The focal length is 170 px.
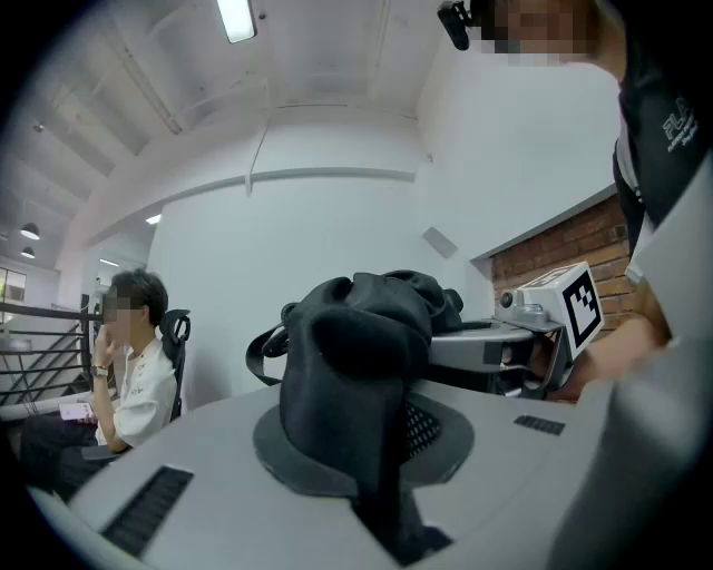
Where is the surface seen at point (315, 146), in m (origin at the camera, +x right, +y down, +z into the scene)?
(-0.300, -1.061, 1.056)

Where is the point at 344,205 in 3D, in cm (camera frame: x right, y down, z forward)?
(-6.8, -52.4, 104.5)

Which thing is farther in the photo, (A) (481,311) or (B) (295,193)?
(B) (295,193)

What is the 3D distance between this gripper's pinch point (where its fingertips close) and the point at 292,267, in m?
0.94

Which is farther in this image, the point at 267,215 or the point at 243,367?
the point at 267,215

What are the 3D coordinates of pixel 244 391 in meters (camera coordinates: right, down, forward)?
(-0.688, 0.666, 0.835)

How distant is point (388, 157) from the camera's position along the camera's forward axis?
1.07m

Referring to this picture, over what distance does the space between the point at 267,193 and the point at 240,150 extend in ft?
1.92

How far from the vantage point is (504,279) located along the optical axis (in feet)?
2.42

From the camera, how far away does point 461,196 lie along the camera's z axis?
84.2 cm

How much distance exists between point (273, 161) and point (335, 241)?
31.85 inches

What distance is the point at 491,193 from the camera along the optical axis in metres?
0.62

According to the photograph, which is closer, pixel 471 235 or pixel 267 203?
pixel 471 235

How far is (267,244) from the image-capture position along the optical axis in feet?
3.20

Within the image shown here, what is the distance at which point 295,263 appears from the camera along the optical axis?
0.97 m

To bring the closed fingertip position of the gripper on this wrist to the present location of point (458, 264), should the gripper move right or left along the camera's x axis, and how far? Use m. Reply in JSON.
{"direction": "right", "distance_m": 0.605}

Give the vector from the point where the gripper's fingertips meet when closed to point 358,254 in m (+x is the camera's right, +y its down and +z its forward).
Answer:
(0.010, -0.236, 0.887)

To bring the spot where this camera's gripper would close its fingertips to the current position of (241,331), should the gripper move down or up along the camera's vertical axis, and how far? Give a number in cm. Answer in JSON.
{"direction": "down", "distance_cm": 22.8}

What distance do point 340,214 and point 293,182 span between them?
17.49 inches

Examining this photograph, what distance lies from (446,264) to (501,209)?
1.594 ft

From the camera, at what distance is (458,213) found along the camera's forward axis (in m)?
0.89

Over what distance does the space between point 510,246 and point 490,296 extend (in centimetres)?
30.1

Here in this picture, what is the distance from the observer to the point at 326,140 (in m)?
1.07

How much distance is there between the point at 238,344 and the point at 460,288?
1364 millimetres

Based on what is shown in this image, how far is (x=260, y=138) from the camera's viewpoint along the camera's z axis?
1045mm
